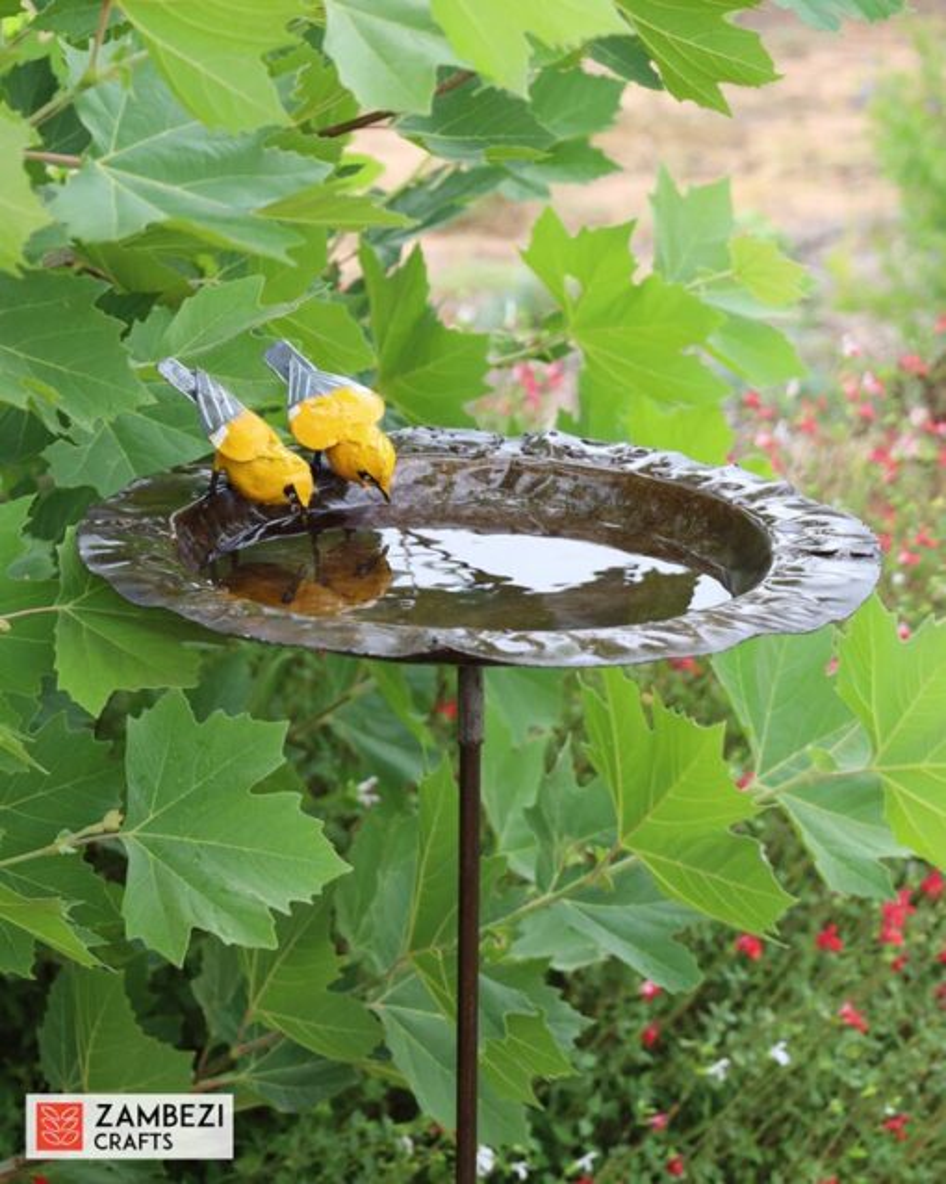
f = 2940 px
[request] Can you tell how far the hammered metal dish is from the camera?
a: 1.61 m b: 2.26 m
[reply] a
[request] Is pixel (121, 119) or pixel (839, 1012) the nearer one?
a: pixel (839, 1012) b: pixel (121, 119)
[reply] b
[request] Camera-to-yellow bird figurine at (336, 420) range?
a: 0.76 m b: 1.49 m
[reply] b
